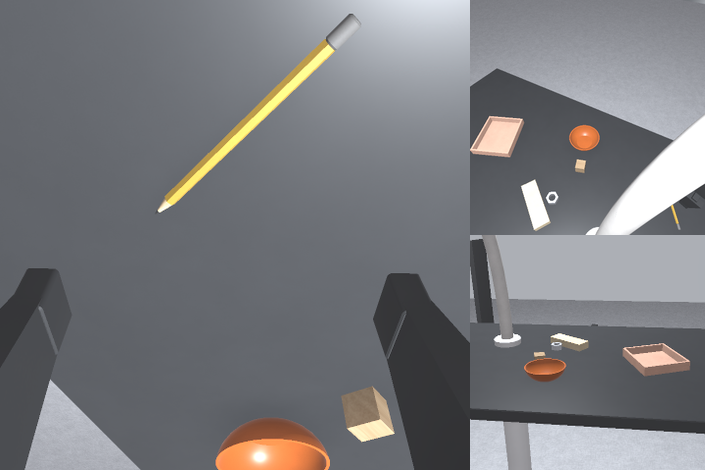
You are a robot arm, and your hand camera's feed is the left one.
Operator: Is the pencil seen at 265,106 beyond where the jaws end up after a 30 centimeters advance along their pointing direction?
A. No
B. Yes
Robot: A
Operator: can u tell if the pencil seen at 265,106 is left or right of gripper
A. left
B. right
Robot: B
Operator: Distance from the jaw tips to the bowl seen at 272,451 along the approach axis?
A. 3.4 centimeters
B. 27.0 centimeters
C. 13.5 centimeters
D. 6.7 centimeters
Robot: C
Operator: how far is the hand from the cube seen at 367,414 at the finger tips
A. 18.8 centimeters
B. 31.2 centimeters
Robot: B
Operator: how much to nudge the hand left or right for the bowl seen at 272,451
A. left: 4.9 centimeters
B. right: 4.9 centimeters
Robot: B
